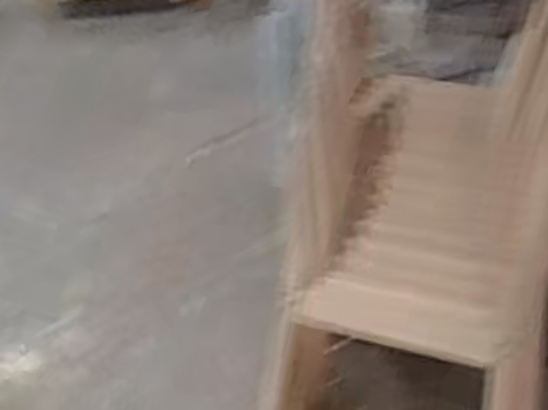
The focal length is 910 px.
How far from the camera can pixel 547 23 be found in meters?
1.510

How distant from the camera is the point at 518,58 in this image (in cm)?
152.9

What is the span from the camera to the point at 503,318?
1405 mm

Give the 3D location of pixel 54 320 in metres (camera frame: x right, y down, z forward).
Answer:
(-0.492, 0.259, 2.043)

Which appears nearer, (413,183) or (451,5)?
(413,183)

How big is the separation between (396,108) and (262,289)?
1.502 feet

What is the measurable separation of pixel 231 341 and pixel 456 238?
500 millimetres

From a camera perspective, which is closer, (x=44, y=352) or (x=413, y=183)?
(x=413, y=183)

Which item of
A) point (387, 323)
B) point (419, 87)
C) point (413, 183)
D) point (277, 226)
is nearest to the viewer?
point (387, 323)

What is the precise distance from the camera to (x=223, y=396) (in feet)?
5.642

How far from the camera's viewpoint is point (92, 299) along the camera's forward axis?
6.819 feet

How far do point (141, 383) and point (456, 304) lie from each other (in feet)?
2.056

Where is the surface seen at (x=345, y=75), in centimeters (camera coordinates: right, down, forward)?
(12.7, -23.2, 162.7)

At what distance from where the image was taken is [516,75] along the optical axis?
5.044 feet

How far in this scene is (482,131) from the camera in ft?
5.306

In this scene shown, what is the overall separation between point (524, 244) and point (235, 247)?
0.808 metres

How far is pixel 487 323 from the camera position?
140.8 centimetres

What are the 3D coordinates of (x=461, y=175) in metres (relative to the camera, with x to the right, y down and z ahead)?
(0.328, -0.052, 1.586)

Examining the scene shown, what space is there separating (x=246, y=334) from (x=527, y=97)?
27.17 inches

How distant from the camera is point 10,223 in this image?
2.173 meters

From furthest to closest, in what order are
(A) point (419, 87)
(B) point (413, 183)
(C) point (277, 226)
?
(C) point (277, 226), (A) point (419, 87), (B) point (413, 183)

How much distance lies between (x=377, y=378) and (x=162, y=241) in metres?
0.654

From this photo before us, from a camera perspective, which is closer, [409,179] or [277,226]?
[409,179]
